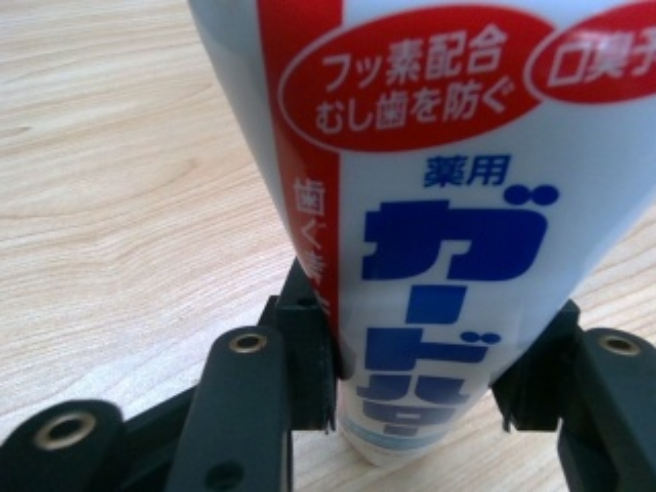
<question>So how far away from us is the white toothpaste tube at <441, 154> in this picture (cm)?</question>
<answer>4.5 cm</answer>
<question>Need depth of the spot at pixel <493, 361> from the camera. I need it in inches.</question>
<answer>2.9 in</answer>
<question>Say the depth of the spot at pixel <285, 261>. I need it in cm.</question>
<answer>20.0 cm</answer>
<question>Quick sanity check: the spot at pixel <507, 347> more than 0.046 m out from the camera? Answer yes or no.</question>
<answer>Yes</answer>
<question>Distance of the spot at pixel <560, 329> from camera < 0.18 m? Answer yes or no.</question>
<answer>Yes</answer>
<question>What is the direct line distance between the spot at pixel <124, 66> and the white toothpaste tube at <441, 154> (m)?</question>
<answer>0.293 m</answer>
